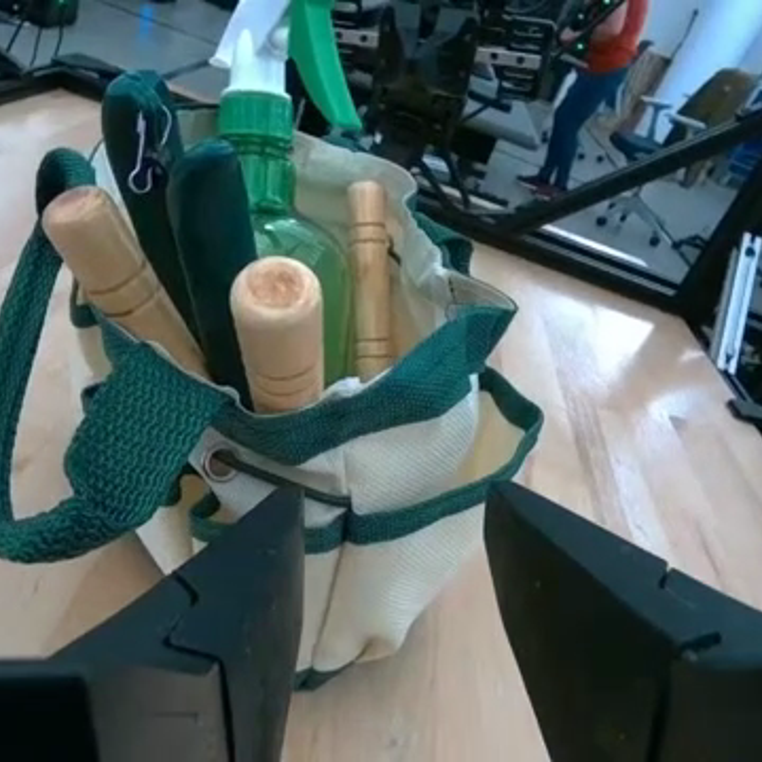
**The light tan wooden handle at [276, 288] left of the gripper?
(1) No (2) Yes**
(2) Yes

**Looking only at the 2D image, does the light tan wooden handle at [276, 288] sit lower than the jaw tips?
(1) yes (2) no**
(2) no

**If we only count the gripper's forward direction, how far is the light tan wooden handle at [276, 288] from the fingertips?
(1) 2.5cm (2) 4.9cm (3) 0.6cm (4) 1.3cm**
(1) 2.5cm

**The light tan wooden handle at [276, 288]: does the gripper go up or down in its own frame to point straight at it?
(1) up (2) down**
(1) up

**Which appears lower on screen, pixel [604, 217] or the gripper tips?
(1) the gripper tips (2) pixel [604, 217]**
(1) the gripper tips

